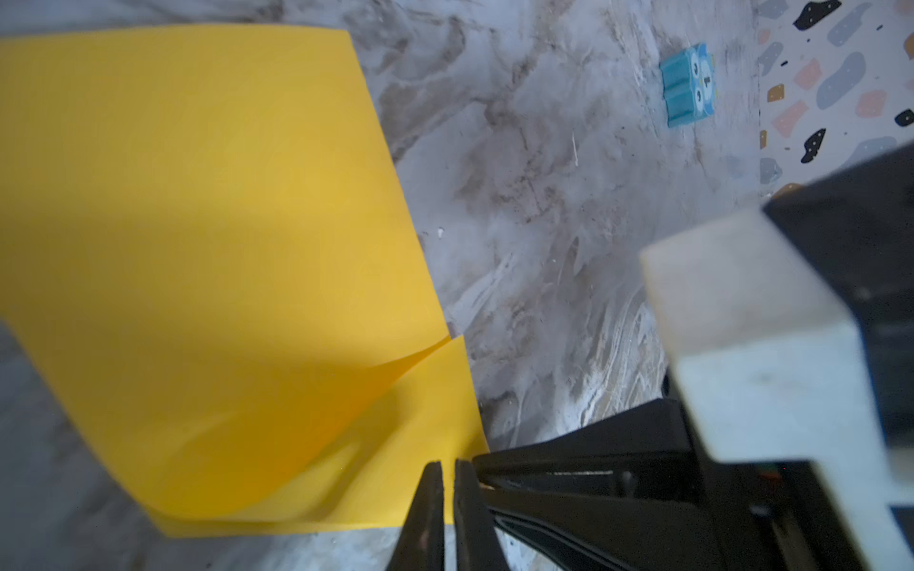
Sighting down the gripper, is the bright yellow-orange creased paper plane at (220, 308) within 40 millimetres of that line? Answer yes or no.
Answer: no
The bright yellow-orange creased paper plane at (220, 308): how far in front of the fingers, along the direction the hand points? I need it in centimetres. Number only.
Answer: 1.6
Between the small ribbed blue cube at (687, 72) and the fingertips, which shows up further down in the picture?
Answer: the fingertips
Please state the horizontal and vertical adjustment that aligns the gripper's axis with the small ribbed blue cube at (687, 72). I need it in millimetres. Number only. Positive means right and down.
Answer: 186, -124
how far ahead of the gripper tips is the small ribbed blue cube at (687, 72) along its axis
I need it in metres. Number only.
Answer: 0.232
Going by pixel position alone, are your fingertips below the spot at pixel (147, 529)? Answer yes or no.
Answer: no
